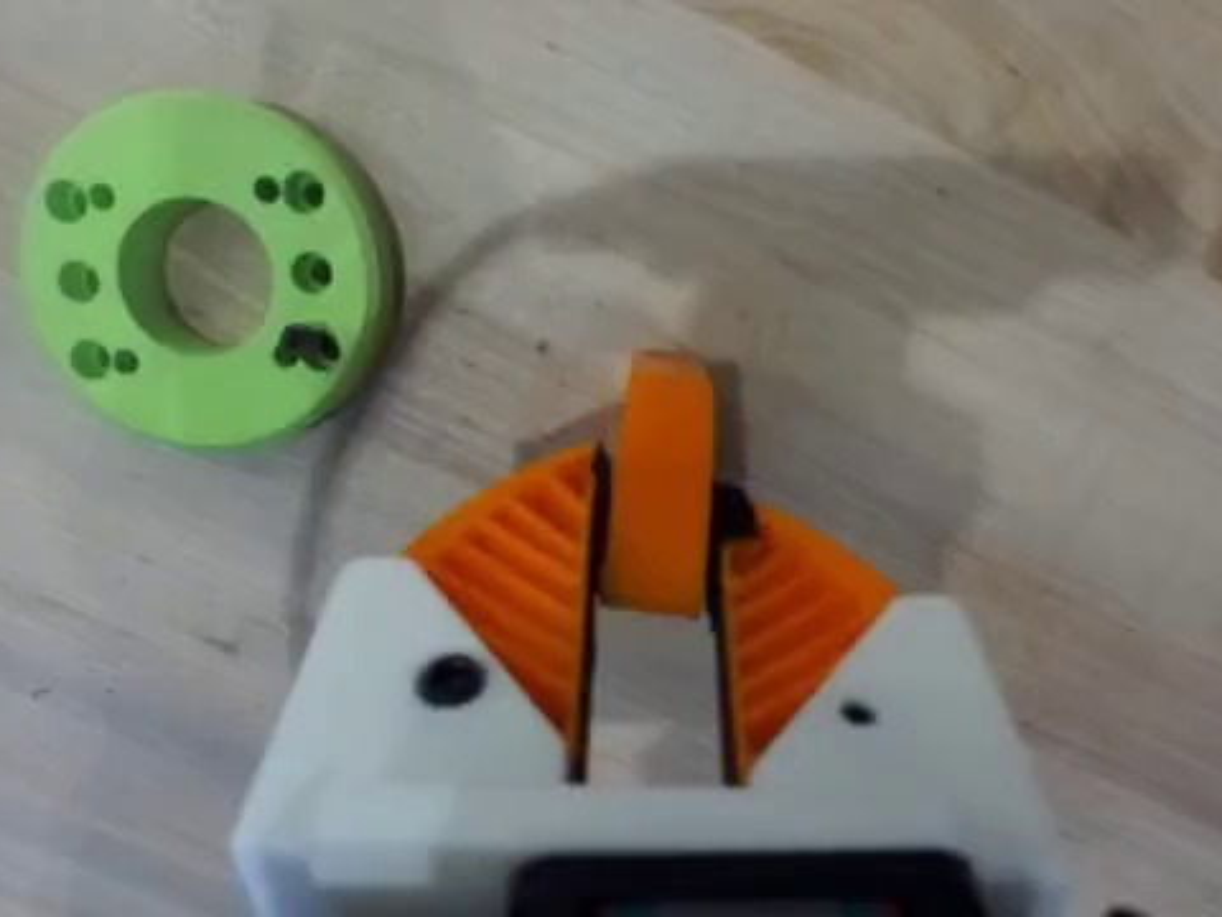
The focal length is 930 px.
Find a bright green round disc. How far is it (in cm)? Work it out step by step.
Location: (182, 151)
Edges: (21, 268), (395, 268)
Span in the image = 395 - 21 = 374 px
Actual span ≈ 9.0 cm
Distance = focal length × actual span / span in the image = 930 × 9.0 / 374 = 22.4 cm
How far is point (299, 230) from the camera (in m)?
0.225
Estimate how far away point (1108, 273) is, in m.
0.246
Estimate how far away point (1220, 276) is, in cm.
24.6
